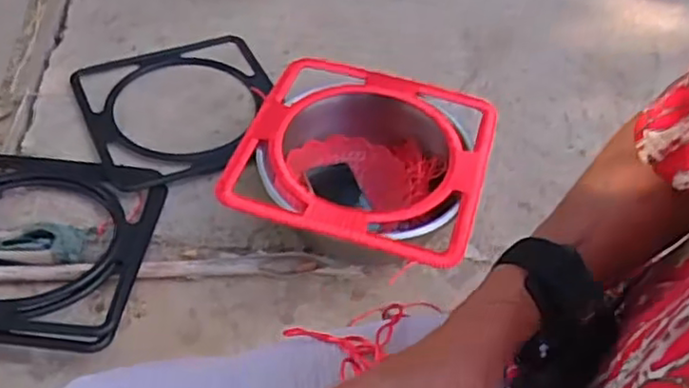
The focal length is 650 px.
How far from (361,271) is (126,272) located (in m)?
0.335

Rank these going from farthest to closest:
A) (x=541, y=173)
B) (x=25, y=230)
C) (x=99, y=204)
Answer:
(x=541, y=173), (x=99, y=204), (x=25, y=230)

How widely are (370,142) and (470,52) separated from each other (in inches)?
13.00

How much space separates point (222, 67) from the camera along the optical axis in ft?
4.210

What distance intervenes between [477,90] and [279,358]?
3.135ft

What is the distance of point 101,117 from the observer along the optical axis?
1.144 metres

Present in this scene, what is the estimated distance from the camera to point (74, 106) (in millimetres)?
1175

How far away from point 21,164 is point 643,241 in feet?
3.191

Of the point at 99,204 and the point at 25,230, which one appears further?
the point at 99,204

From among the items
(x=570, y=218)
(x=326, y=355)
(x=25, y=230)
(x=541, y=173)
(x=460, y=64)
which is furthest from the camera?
(x=460, y=64)

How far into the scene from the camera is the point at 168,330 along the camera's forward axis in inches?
35.67

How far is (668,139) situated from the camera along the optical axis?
33.3cm

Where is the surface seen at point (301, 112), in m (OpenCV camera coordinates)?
(-0.066, -0.125, 1.020)

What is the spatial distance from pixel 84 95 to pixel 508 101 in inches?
30.43

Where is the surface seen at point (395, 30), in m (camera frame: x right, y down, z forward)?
(0.100, -0.317, 1.294)

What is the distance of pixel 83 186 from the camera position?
1.034 m

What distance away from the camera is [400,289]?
971 millimetres

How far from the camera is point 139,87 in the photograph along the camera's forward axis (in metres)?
1.190

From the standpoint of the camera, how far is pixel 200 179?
1.060m

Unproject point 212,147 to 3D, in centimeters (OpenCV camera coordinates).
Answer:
(-22.6, -7.8, 112.2)

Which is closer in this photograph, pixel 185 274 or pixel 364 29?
pixel 185 274

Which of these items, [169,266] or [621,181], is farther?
[169,266]

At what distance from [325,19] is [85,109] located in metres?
0.515
